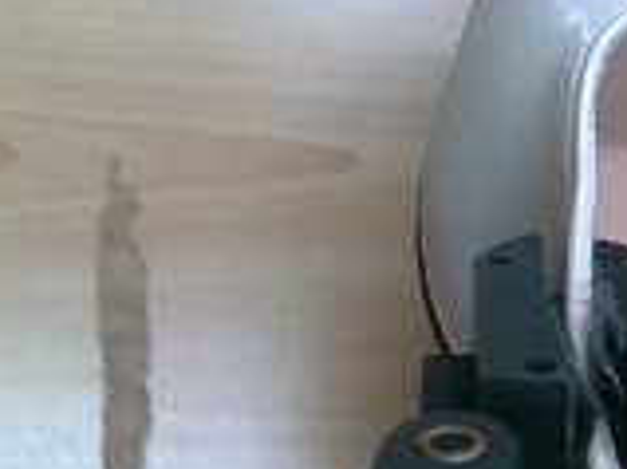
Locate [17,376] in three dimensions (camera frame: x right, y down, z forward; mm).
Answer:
(-53, 26, 167)

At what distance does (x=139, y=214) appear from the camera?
186 millimetres

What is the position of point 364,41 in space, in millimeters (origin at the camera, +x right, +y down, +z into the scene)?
(14, -48, 220)

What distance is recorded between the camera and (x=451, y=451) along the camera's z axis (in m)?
0.072

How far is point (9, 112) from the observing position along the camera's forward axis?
19.2 centimetres

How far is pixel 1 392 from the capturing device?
6.49 inches

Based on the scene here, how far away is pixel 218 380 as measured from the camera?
17.2 cm

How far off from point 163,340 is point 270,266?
27mm

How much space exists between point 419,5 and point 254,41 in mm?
47

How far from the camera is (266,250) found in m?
0.188

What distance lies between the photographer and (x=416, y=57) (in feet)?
0.722

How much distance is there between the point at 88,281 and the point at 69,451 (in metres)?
0.034

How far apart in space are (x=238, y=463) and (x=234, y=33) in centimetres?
10.2

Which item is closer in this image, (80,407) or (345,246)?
(80,407)

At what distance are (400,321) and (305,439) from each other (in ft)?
0.110

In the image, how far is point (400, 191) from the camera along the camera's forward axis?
0.202 meters

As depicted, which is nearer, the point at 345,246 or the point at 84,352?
the point at 84,352

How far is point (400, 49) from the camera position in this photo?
0.724ft

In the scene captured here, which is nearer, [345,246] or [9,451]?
[9,451]

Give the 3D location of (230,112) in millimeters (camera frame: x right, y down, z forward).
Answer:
(-18, -27, 202)
